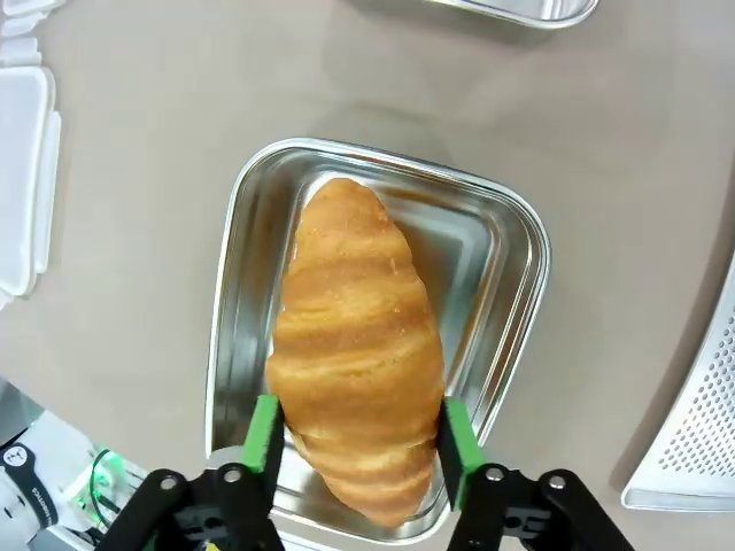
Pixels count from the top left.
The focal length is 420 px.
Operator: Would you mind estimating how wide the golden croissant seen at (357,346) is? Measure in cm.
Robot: 5
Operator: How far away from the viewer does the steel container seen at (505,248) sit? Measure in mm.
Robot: 198
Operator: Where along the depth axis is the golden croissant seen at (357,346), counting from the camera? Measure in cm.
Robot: 12
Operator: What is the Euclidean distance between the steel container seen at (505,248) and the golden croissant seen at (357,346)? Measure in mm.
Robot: 112
